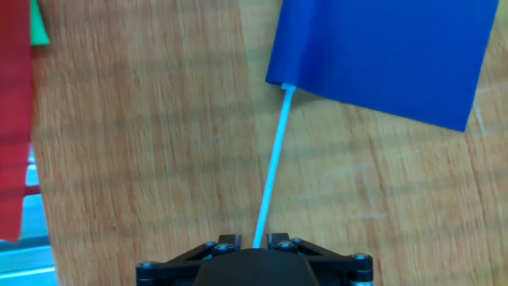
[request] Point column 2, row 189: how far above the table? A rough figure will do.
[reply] 0 inches
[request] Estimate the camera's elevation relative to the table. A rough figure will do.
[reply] 11 inches
